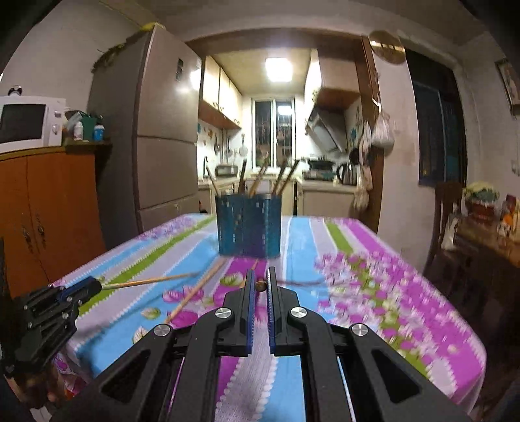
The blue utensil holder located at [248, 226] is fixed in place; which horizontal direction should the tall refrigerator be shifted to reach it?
right
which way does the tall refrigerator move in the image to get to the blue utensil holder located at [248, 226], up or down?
down
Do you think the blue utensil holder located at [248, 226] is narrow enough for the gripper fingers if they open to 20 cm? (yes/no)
Yes.
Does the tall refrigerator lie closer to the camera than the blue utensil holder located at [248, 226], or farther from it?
farther
